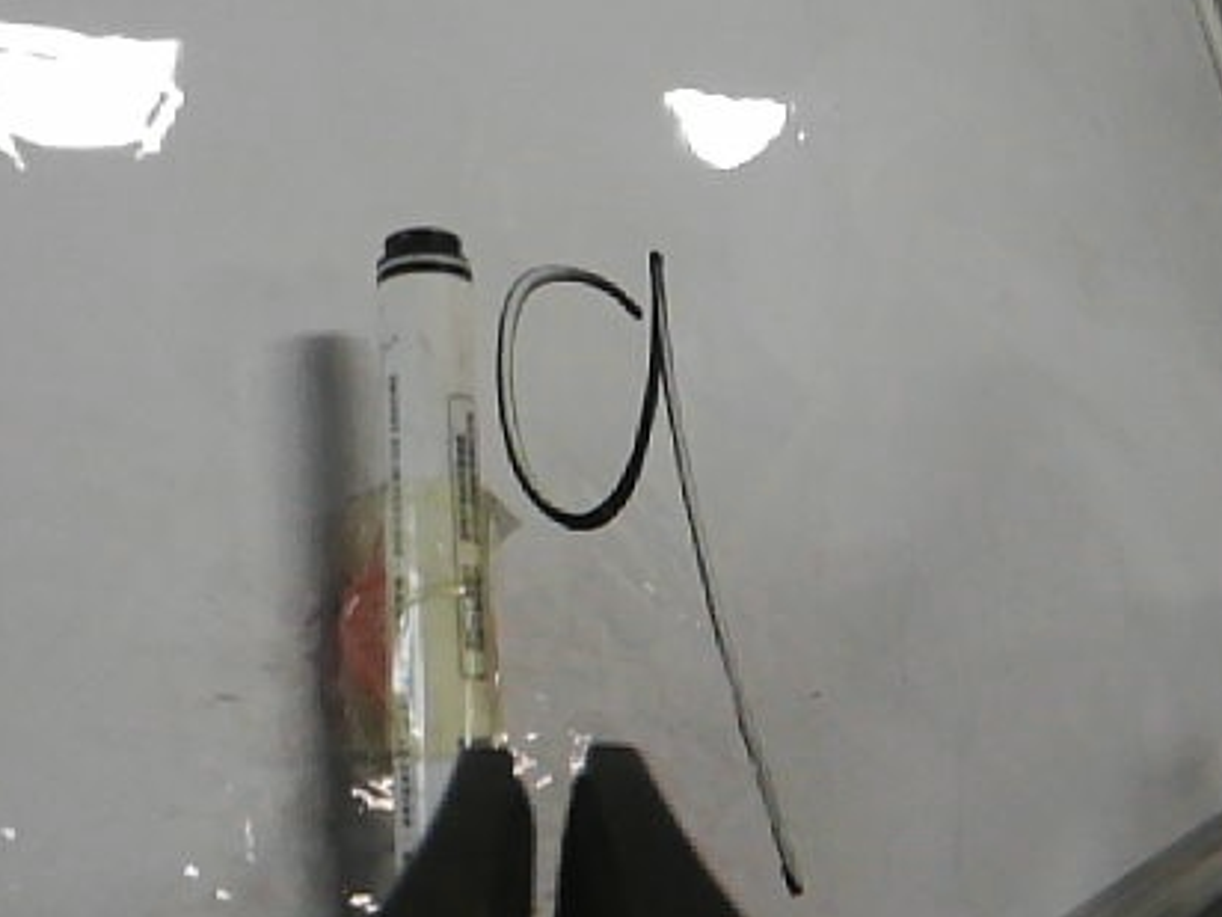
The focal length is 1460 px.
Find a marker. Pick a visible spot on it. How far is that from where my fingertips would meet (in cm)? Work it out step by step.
Where the fingertips would meet: at (551, 852), depth: about 11.6 cm
Marker: at (446, 710), depth: about 22.2 cm
Forward = object depth - fingertip depth = 22.2 - 11.6 = 10.6 cm
Right of the fingertips: about -1.6 cm
Down from the fingertips: about 0.9 cm
Distance = sqrt(forward^2 + right^2 + down^2) = sqrt(10.6^2 + (-1.6)^2 + 0.9^2) = 10.8 cm
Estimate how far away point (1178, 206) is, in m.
0.558
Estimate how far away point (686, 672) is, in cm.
28.7
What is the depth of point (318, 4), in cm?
26.3
